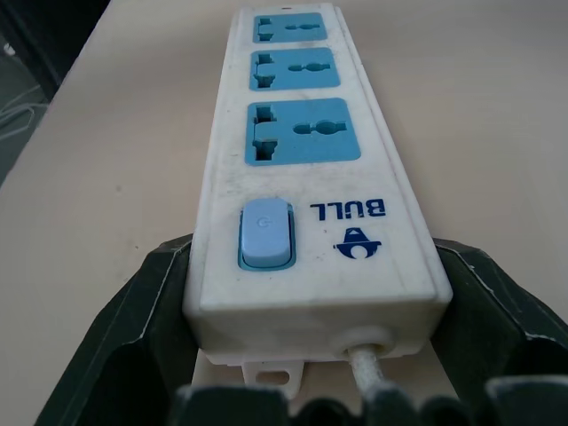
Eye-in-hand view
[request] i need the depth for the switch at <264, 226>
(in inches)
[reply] Roughly 3.0 in from the viewpoint.
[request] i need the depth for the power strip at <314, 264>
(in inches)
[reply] Roughly 2.9 in from the viewpoint.
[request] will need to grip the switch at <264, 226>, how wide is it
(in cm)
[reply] It's about 1.0 cm across.
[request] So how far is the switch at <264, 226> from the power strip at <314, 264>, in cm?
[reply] They're about 1.3 cm apart.
